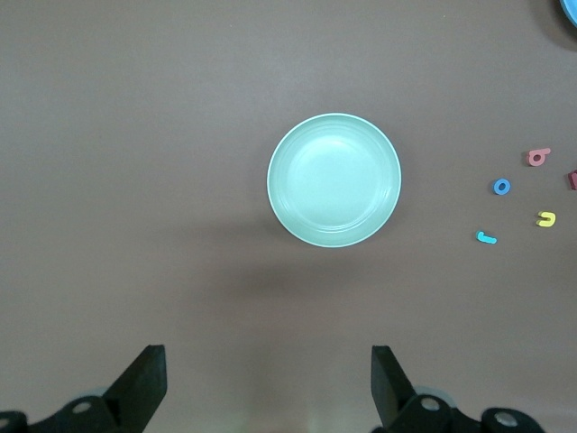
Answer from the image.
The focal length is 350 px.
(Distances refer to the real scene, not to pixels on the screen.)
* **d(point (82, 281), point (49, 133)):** 238 millimeters
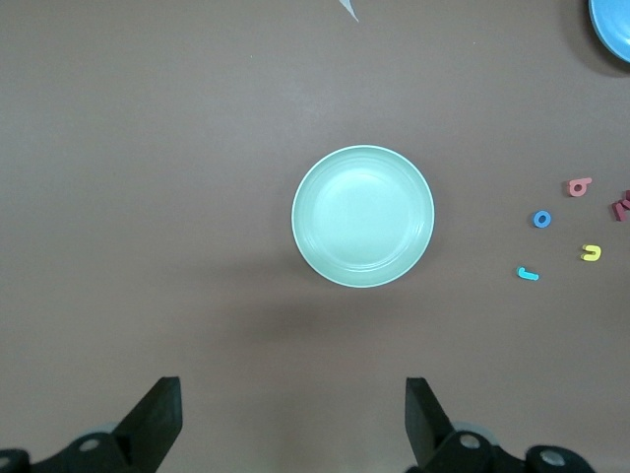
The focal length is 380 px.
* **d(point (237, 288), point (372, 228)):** 218 millimeters
